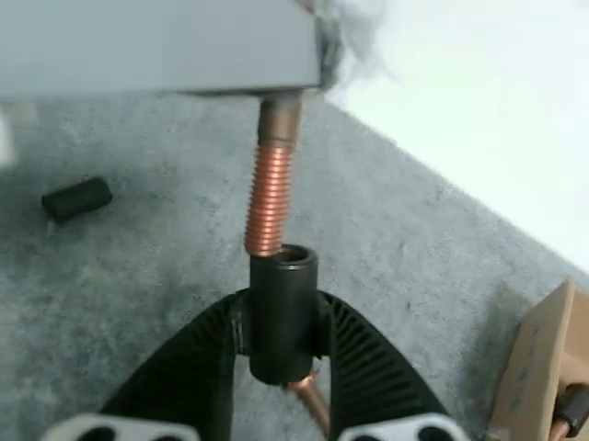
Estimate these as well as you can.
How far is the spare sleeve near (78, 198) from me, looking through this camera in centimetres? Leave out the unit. 23.7
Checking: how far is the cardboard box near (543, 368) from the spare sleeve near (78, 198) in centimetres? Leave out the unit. 27.5
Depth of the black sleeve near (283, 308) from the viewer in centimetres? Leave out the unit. 11.2
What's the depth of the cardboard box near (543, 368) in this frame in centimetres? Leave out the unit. 22.6
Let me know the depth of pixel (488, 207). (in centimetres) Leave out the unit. 43.6
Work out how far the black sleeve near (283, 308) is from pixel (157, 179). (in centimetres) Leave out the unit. 21.0
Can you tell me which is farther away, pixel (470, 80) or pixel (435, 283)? pixel (470, 80)
